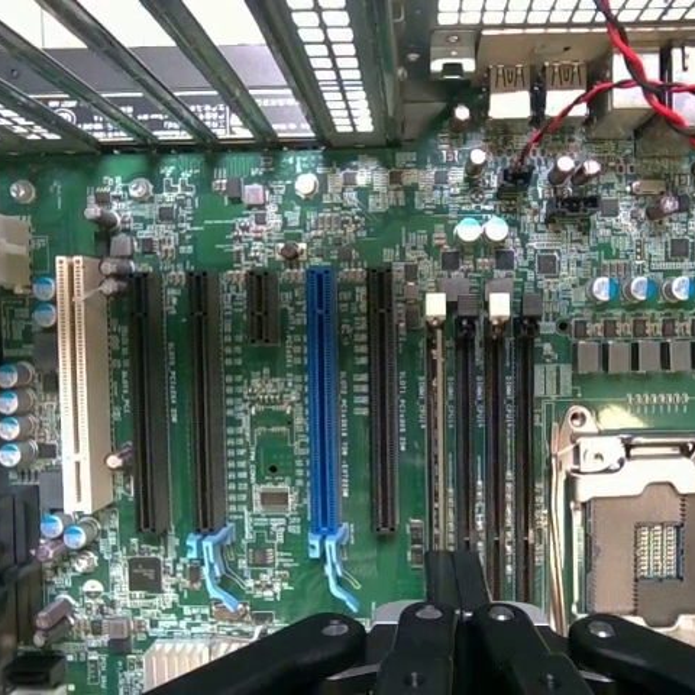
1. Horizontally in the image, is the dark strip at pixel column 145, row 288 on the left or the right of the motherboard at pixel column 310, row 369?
Left.
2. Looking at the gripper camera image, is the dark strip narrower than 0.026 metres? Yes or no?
Yes.
